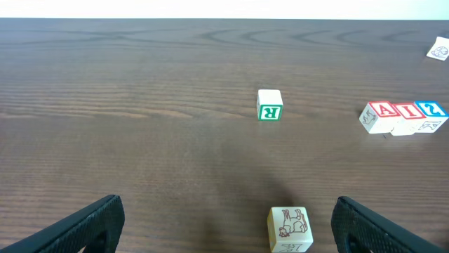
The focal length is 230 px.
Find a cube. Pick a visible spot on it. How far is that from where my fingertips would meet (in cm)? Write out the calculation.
Where the fingertips would meet: at (224, 207), depth ≈ 9.5 cm
Cube: at (290, 237), depth ≈ 18.1 cm
Forward = object depth − fingertip depth = 18.1 − 9.5 = 8.6 cm
Right of the fingertips ≈ 5.2 cm
Down from the fingertips ≈ 5.5 cm
Distance = √(forward² + right² + down²) = √(8.6² + 5.2² + 5.5²) = 11.5 cm
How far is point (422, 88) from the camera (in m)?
0.371
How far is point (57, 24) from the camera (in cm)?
52.9
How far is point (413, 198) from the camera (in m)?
0.238
